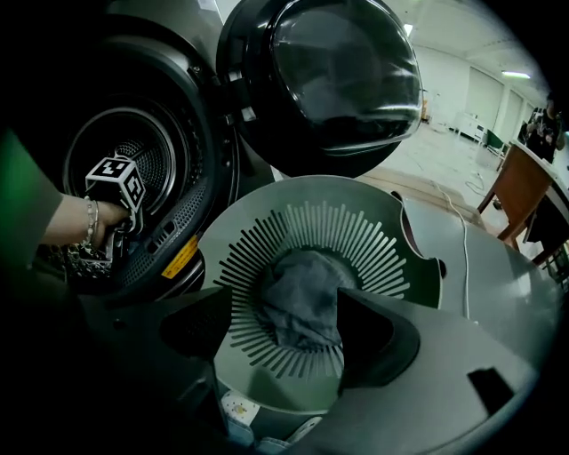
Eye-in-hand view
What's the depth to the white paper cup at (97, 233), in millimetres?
I can't find the white paper cup in this picture.
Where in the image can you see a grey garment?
(302, 275)
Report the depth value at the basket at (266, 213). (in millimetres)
About 297 millimeters.
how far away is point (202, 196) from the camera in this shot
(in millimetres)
About 234 millimeters.
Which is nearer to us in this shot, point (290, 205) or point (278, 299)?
Point (278, 299).
